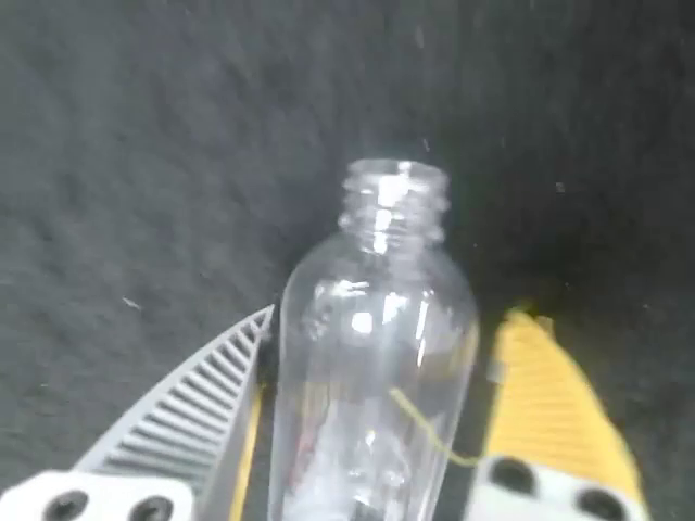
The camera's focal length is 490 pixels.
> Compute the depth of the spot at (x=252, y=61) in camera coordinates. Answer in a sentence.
The range from the camera to the spot at (x=252, y=61) is 11 cm.
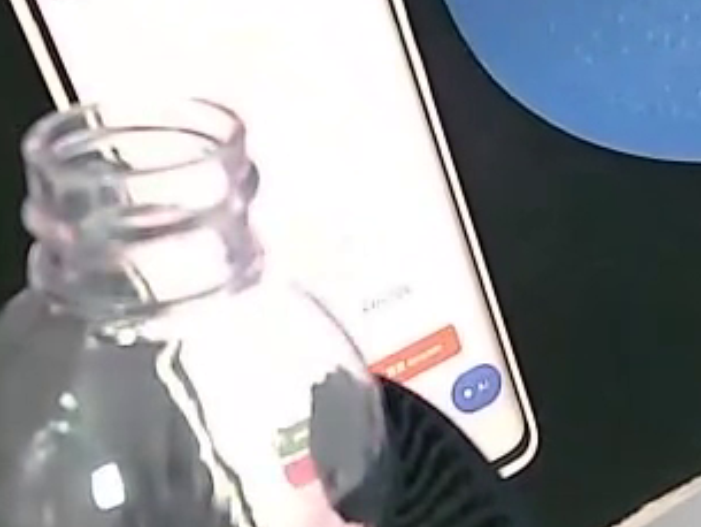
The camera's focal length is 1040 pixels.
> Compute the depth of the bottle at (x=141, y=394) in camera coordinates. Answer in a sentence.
The range from the camera to the bottle at (x=141, y=394) is 11 cm.
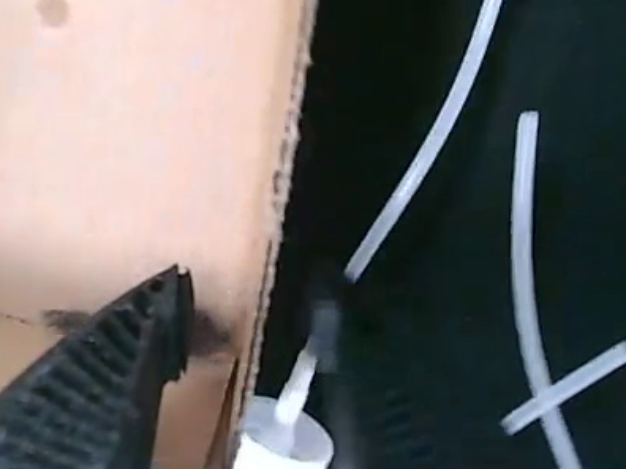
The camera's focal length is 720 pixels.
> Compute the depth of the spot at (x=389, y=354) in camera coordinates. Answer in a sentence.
The range from the camera to the spot at (x=389, y=354) is 11 cm.
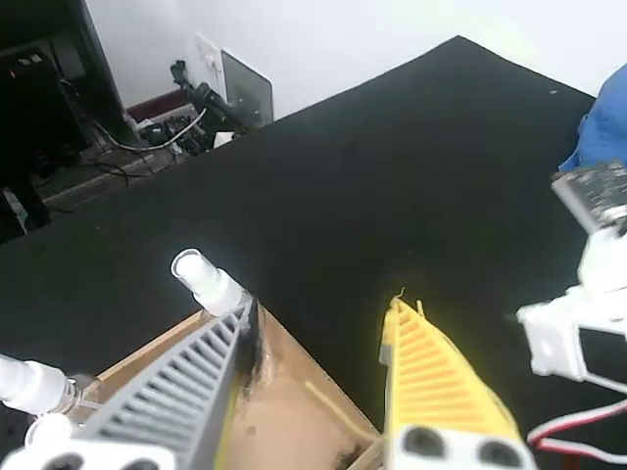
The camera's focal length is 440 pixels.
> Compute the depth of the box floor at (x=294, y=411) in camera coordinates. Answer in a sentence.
The range from the camera to the box floor at (x=294, y=411) is 34 cm.
